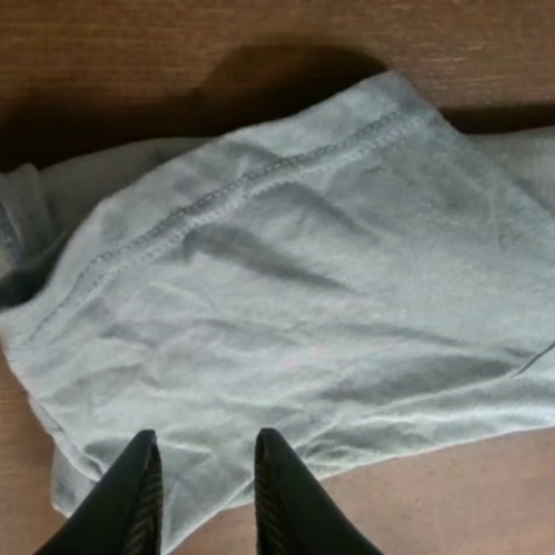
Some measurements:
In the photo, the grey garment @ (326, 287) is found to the right of the gripper.
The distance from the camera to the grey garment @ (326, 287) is 19.5 centimeters.
